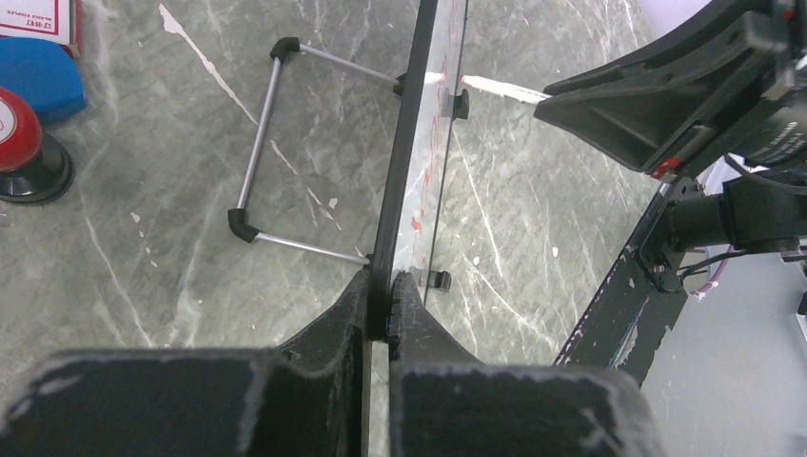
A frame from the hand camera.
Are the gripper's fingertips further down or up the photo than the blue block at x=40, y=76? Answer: down
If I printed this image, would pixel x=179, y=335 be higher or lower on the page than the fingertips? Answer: lower
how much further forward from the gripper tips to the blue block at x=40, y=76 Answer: 0.120 meters
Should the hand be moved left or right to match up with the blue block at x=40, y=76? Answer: left
